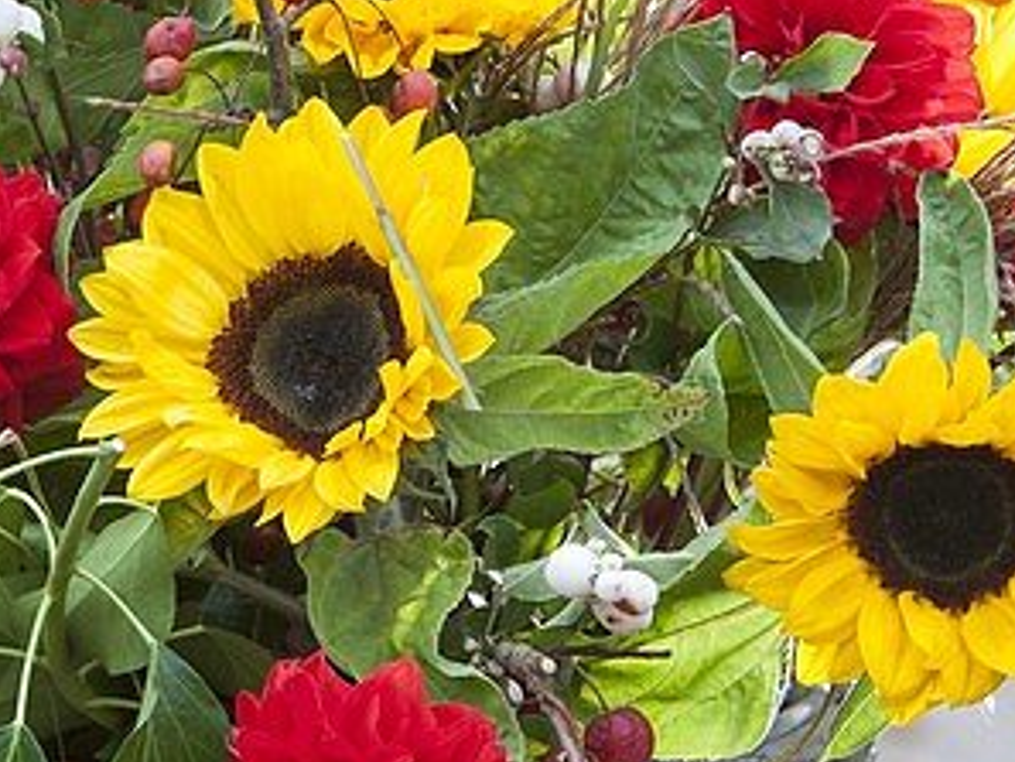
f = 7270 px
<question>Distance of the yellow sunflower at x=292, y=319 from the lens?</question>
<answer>Around 1.73 m.</answer>
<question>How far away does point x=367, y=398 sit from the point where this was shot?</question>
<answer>The camera is 1.72 m from point x=367, y=398.</answer>
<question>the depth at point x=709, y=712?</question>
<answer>Somewhere near 1.77 m.</answer>
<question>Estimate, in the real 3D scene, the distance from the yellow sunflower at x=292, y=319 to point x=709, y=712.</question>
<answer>Around 0.15 m.</answer>
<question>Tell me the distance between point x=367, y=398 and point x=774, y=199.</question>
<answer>The distance is about 0.13 m.</answer>
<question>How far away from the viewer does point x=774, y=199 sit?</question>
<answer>About 1.79 m.</answer>
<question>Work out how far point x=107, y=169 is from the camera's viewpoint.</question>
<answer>It's roughly 1.81 m from the lens.</answer>
